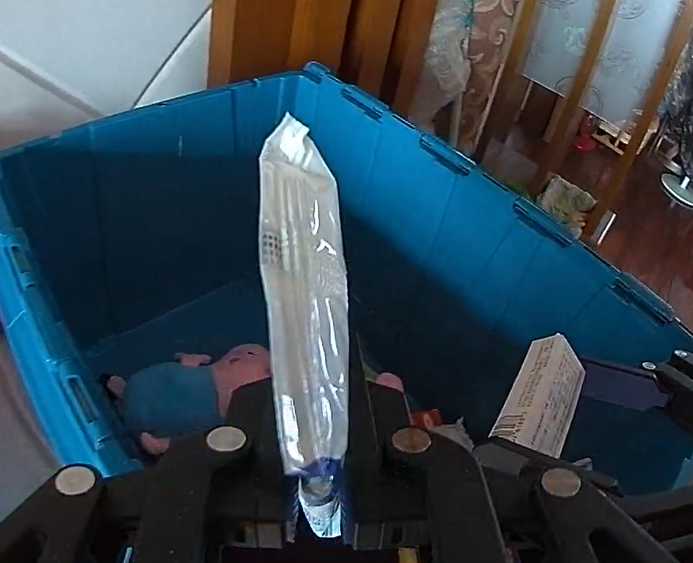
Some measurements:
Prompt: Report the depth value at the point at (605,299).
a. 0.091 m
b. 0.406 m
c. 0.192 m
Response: b

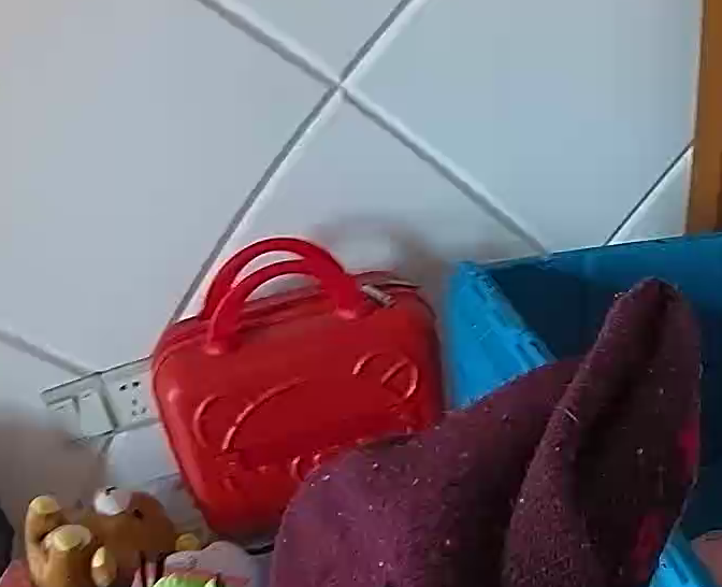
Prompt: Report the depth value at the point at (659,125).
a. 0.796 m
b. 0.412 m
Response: a

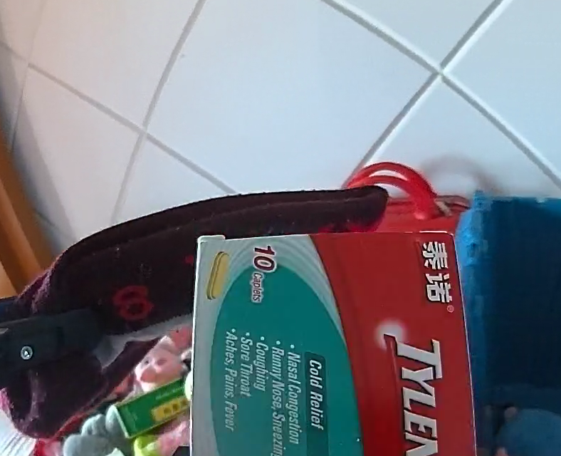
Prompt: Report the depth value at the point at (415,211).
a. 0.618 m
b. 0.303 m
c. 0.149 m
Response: a

